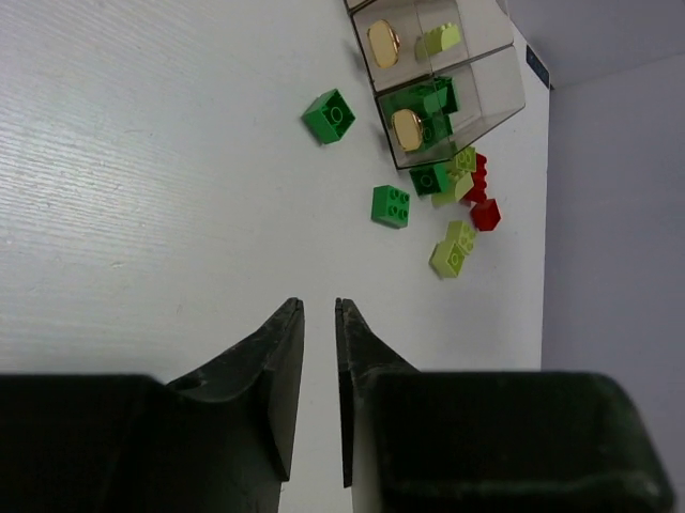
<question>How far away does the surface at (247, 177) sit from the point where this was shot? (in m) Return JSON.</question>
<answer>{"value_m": 0.32}</answer>
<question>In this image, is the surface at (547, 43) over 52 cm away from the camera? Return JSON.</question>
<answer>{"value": true}</answer>
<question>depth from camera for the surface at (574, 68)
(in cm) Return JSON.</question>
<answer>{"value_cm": 76}</answer>
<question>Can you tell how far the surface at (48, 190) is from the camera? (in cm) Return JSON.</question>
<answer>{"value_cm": 23}</answer>
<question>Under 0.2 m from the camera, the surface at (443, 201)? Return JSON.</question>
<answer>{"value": false}</answer>
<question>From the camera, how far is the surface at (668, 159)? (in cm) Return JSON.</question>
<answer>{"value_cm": 68}</answer>
